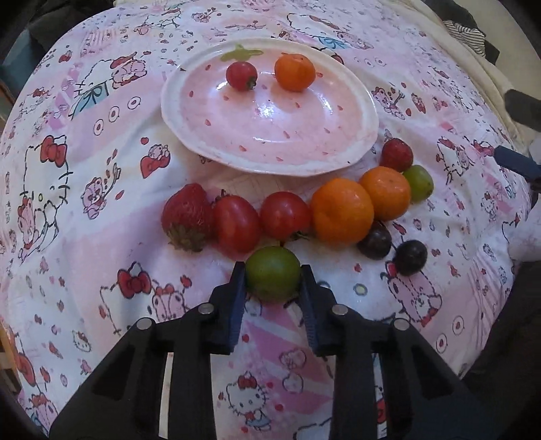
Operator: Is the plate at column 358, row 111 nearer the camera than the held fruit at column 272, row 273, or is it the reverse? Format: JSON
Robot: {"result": "held fruit"}
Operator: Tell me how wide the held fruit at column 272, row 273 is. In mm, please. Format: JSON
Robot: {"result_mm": 30}
